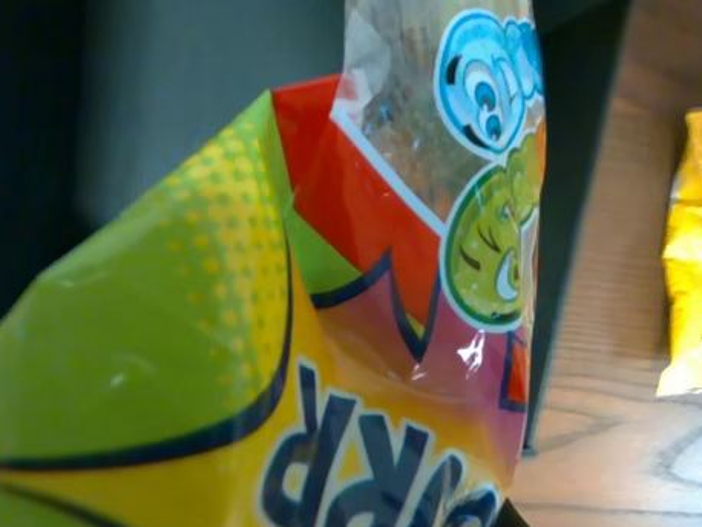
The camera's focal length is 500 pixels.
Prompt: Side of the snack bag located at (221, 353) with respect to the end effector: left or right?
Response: Left

